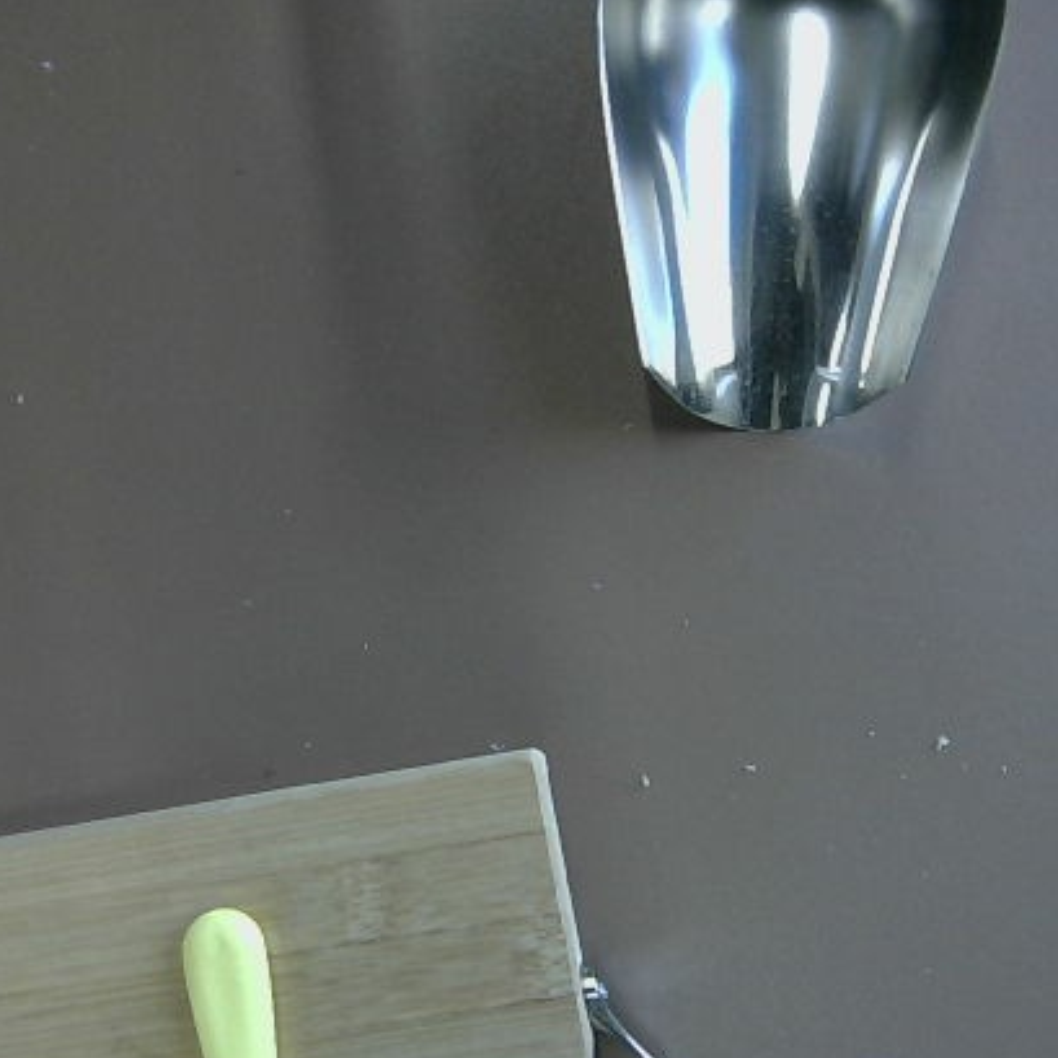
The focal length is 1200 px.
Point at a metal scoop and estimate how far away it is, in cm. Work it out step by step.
Position in the image: (800, 182)
Endpoints: (616, 201), (960, 201)
Size in the image = 960 − 616 = 344 px
Physical size ≈ 8.7 cm
Distance from the camera = focal length × physical size ÷ size in the image = 1200 × 8.7 ÷ 344 = 30.3 cm
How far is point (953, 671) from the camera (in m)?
0.322
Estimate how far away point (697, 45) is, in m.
0.300
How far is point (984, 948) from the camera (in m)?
0.322
